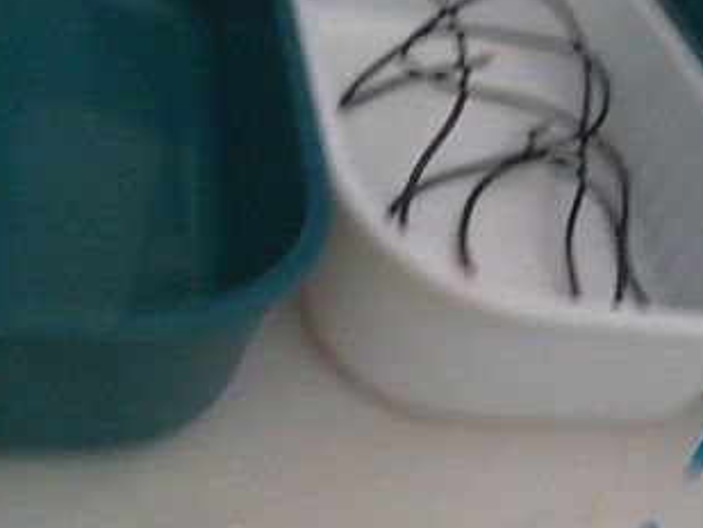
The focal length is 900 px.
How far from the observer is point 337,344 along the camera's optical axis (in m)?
0.25

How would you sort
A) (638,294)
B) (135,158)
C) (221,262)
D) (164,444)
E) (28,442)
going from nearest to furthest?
(28,442)
(164,444)
(221,262)
(135,158)
(638,294)

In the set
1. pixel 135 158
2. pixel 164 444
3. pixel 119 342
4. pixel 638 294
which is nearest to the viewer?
pixel 119 342

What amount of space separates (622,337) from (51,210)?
6.65 inches

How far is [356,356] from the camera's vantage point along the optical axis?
251 millimetres

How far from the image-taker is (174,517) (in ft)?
0.71

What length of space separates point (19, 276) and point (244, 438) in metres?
0.08

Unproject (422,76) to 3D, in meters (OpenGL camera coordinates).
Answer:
(0.031, 0.081, -0.393)

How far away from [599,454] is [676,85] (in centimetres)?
15.6

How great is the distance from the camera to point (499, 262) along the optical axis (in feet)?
1.05

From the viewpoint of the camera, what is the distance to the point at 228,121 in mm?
306

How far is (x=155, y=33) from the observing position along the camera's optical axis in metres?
0.35

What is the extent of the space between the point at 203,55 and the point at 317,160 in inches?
5.46

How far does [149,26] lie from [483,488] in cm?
21.9

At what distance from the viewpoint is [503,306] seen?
0.689 feet

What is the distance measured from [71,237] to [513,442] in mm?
143

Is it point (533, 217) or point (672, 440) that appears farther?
point (533, 217)

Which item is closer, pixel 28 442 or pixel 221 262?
pixel 28 442

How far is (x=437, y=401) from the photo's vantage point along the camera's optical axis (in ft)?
0.83

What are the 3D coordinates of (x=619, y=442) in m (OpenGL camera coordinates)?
(0.086, -0.057, -0.277)

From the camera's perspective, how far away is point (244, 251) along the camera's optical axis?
0.26 meters

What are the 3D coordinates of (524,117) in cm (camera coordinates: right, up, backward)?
(7.7, 6.5, -39.6)

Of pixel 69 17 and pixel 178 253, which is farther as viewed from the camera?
pixel 69 17
